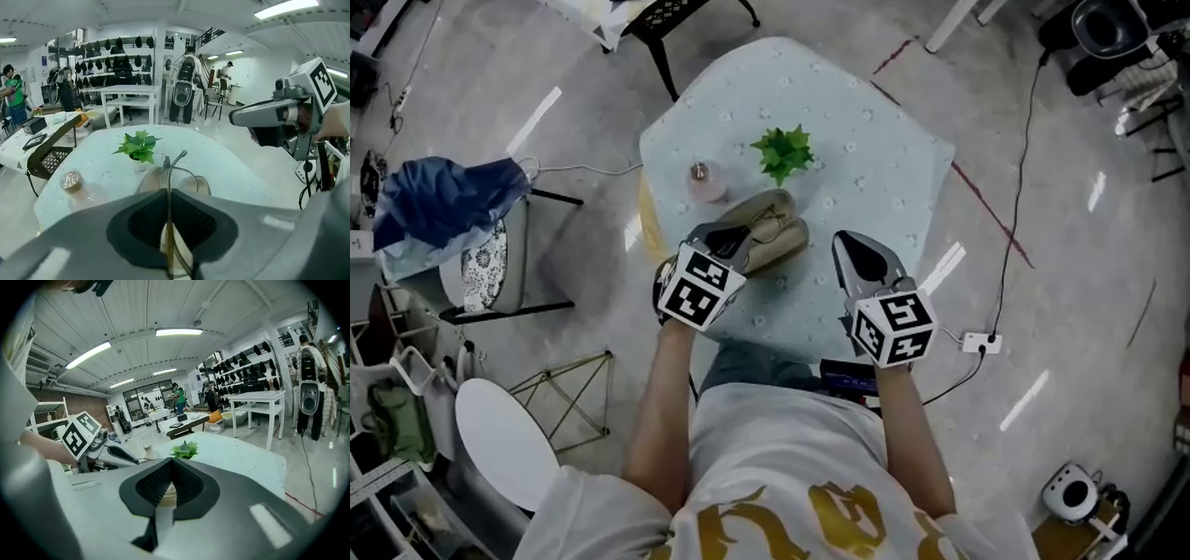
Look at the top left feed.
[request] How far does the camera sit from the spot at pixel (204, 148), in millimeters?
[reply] 381 millimeters, roughly.
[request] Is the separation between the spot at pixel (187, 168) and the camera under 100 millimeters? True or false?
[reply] false
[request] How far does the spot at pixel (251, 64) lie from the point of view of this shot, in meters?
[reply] 3.102 meters from the camera.
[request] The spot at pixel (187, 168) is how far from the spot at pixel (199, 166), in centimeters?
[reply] approx 3.9 centimeters
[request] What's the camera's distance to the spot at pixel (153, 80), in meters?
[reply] Approximately 2.263 meters.
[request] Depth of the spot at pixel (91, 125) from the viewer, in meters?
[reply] The camera is 1.456 meters from the spot at pixel (91, 125).
